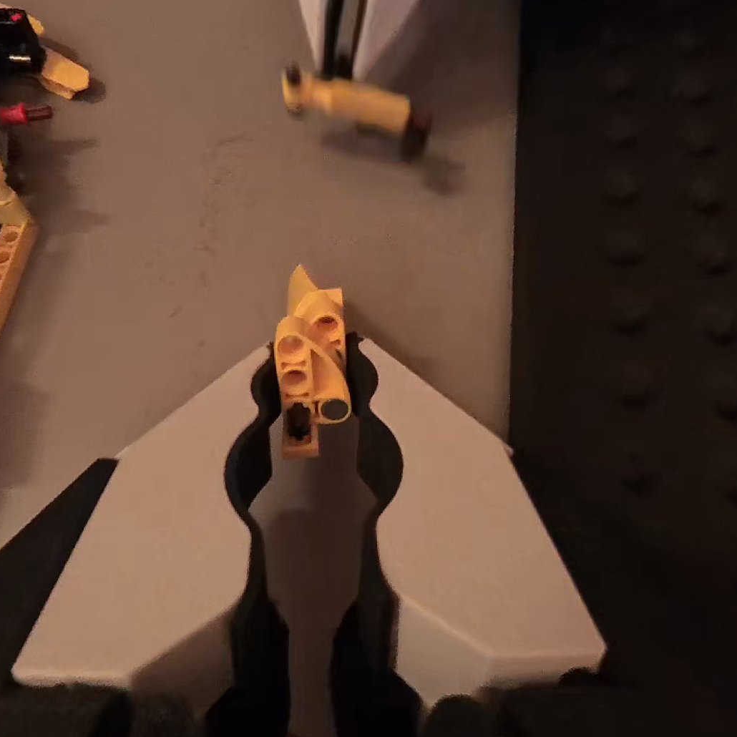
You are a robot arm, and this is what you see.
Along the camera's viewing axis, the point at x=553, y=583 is 7.5 cm out.
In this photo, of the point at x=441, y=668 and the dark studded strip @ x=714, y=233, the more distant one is the dark studded strip @ x=714, y=233.
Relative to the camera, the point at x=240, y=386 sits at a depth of 11.1 cm.
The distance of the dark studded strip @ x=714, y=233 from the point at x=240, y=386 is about 14.5 cm.
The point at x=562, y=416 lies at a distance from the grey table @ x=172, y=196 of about 14.6 cm.
